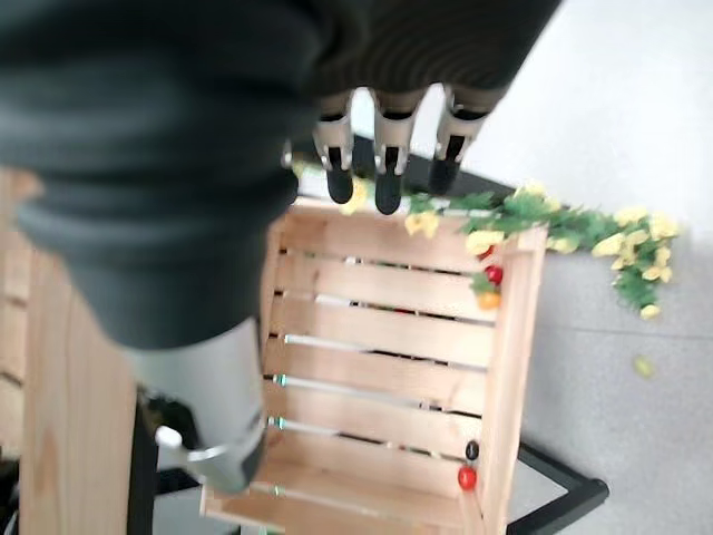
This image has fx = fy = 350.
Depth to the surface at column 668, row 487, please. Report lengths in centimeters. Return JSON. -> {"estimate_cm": 61.2}
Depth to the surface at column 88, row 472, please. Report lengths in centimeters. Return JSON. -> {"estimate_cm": 20.9}
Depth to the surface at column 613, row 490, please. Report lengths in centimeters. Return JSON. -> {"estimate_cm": 68.6}
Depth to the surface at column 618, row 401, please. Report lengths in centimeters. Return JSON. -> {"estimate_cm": 69.1}
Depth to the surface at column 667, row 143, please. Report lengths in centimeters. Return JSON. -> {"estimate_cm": 66.8}
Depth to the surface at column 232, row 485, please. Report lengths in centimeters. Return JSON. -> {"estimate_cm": 9.1}
